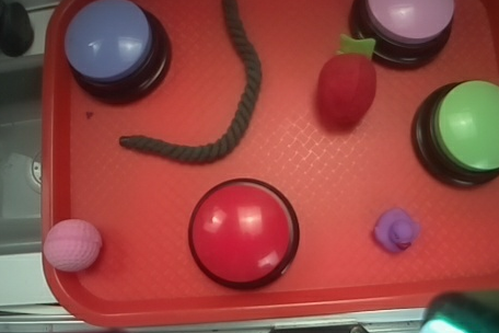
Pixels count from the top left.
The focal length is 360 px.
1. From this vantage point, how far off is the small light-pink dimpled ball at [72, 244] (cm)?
approximately 25.5cm
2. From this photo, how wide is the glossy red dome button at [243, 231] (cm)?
approximately 7.9cm
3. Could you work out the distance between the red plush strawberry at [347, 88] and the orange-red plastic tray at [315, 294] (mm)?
approximately 155mm
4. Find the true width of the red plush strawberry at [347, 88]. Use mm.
approximately 45mm
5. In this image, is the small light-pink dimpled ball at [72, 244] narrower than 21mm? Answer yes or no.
no
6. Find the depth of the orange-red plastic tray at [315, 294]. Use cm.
approximately 27.8cm
